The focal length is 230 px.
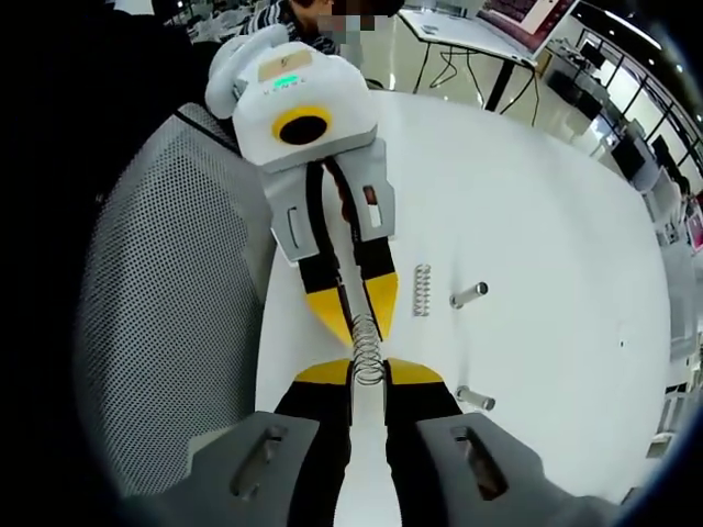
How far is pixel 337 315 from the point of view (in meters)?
0.15

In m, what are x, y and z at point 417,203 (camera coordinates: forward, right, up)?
(0.273, 0.071, 0.070)

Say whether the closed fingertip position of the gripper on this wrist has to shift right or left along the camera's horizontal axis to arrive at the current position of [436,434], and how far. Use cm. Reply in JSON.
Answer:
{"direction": "right", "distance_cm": 1.7}

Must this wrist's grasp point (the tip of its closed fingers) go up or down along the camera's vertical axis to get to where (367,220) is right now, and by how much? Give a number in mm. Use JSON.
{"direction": "up", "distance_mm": 87}

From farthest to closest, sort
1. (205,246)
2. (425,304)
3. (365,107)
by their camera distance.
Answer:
(425,304) → (205,246) → (365,107)

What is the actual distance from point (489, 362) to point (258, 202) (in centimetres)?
31.3

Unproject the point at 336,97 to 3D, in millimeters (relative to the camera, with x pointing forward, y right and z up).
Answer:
(75, -9, 64)

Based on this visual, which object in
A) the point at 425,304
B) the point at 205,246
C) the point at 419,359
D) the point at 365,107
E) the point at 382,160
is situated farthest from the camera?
the point at 425,304

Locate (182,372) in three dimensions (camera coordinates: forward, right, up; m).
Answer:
(0.146, -0.159, -0.101)

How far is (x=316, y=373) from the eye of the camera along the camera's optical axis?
0.306 ft

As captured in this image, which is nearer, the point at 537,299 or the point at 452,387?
the point at 452,387

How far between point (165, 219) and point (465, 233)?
309 mm

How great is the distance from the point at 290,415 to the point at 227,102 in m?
0.14

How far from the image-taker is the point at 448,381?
0.650 ft

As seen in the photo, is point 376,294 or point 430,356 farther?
point 430,356

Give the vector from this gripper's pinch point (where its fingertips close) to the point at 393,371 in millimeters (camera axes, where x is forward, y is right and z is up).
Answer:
(-30, 11, 12)

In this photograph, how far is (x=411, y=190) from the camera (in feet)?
0.92

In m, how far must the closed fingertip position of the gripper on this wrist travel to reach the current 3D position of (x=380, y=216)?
0.09

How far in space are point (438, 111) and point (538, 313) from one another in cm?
37.7

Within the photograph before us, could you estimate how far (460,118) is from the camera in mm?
350

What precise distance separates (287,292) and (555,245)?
14.58 inches

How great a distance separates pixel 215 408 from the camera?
0.557ft

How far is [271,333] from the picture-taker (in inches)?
8.61

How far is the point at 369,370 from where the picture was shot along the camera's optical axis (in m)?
0.12

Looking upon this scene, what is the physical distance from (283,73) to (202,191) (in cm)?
15.4

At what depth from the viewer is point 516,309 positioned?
0.733 ft

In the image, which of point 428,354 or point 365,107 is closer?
point 365,107
